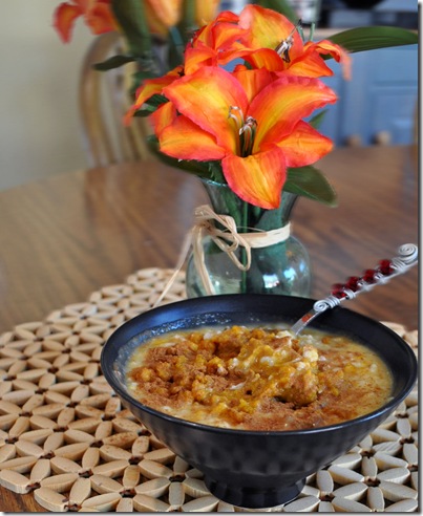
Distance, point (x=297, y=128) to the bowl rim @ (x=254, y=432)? It comes to 174 millimeters.
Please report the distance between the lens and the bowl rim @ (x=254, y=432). Looks like 507 millimeters.
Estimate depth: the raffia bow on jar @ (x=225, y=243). Looks like 658 millimeters.
